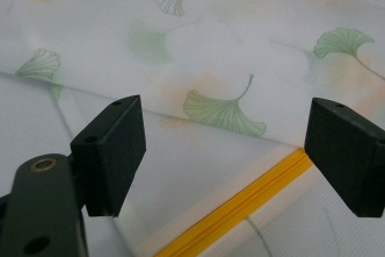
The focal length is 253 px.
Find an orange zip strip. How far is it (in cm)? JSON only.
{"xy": [241, 204], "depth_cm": 13.8}
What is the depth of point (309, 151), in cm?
11.0
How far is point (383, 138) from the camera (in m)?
0.074
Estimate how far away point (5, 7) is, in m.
0.224
